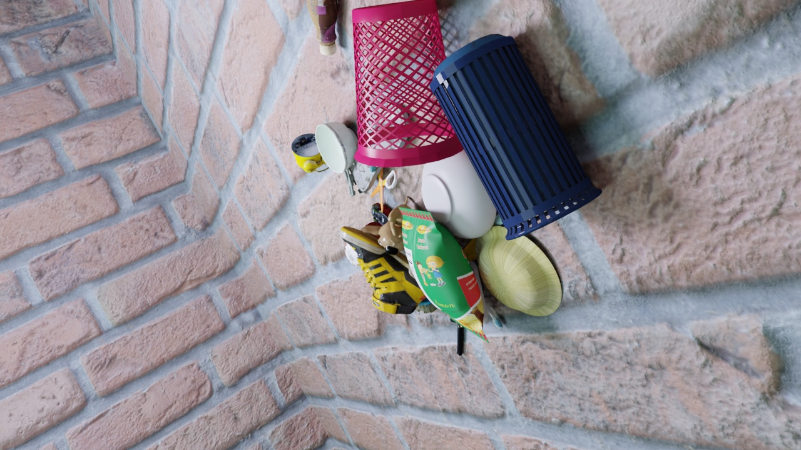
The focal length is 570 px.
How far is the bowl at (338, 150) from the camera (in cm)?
127.2
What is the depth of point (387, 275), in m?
1.206
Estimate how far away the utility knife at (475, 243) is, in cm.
103.1
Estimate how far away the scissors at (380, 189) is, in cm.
120.1
